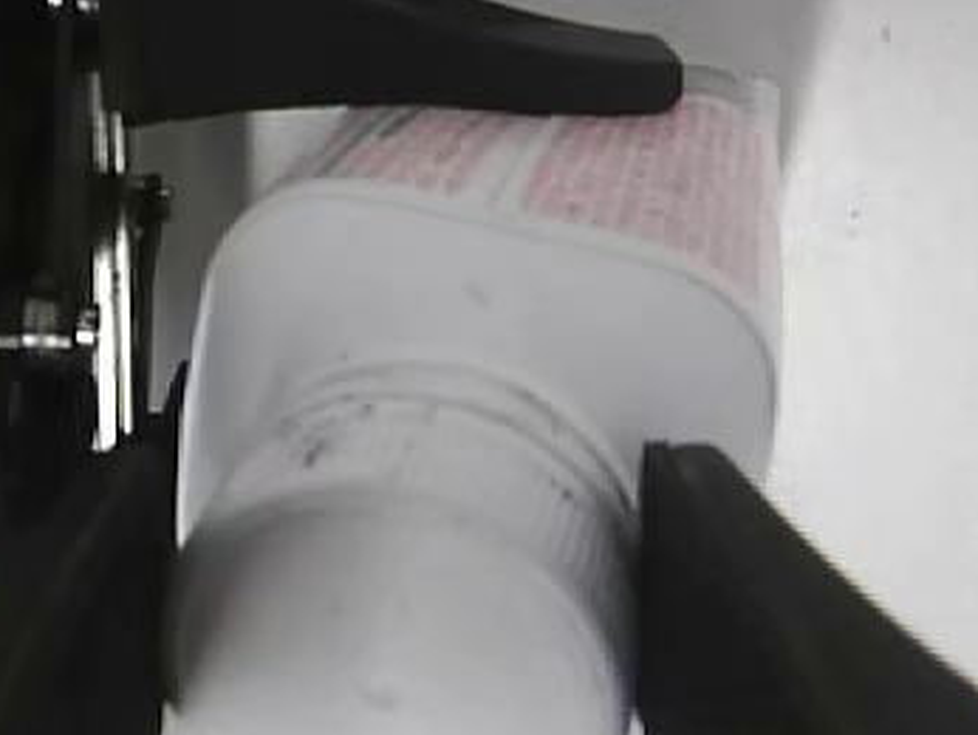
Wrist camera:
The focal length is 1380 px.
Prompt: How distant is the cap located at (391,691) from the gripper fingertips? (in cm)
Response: 1.7 cm

